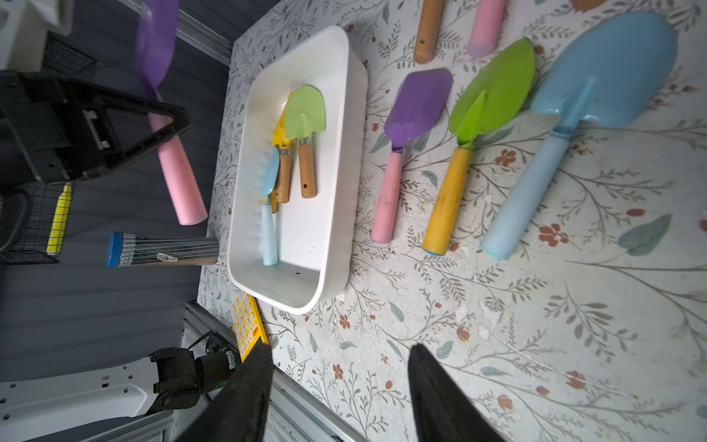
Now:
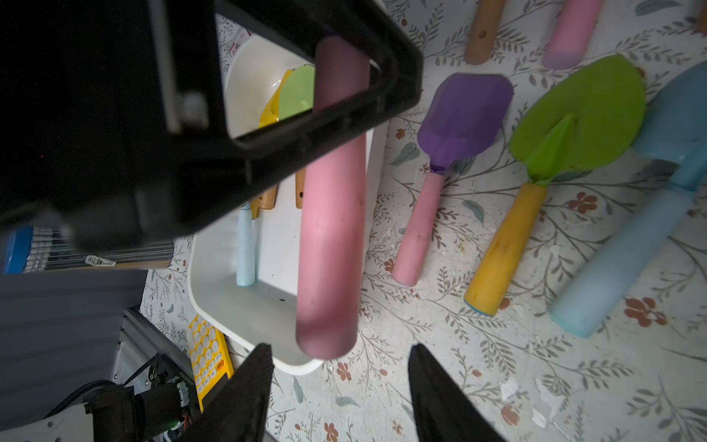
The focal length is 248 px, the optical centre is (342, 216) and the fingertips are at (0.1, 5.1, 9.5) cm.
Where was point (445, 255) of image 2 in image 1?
[411, 216]
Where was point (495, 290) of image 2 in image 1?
[439, 233]
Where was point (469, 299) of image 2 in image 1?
[423, 244]
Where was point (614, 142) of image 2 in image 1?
[510, 106]
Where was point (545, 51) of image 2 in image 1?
[470, 44]
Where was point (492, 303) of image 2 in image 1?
[439, 244]
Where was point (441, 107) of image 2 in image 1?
[398, 101]
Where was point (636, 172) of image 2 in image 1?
[541, 127]
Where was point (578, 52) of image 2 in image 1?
[490, 41]
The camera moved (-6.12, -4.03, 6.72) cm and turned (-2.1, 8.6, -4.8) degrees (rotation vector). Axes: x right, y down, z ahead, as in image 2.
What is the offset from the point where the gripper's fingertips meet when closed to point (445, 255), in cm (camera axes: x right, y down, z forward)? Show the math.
Match in image 1: (411, 216)
Lens distortion: small
With the camera's turn undone = (411, 216) rotated by (2.1, -8.6, 4.8) degrees = (372, 211)
Disparity in x = 372 - 445 = -73 px
Pixels from centre = 372 - 342 = 30 px
Depth = (focal length · move right - pixels from centre · move ahead) / disparity = (248 · (-6.12) - 30 · 6.72) / (-73) = (-1517.76 - 201.6) / (-73) = -1719.36 / (-73) = 23.6 cm
Right of the camera ≈ 9.9 cm
Down from the camera ≈ 3.4 cm
Offset = (right, down, depth) - fingertips = (9.9, 3.4, 23.6) - (0.1, 5.1, 9.5) = (9.8, -1.7, 14.1) cm
Between the fingers? no
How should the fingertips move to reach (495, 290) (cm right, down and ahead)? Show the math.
Match in image 1: (439, 233)
Lens distortion: small
With the camera's turn undone = (439, 233) rotated by (2.1, -8.6, 4.8) degrees = (397, 229)
Disparity in x = 397 - 495 = -98 px
Pixels from centre = 397 - 342 = 55 px
Depth = (focal length · move right - pixels from centre · move ahead) / disparity = (248 · (-6.12) - 55 · 6.72) / (-98) = (-1517.76 - 369.6) / (-98) = -1887.36 / (-98) = 19.3 cm
Right of the camera ≈ 11.9 cm
Down from the camera ≈ 5.3 cm
Offset = (right, down, depth) - fingertips = (11.9, 5.3, 19.3) - (0.1, 5.1, 9.5) = (11.8, 0.2, 9.8) cm
Between the fingers? no
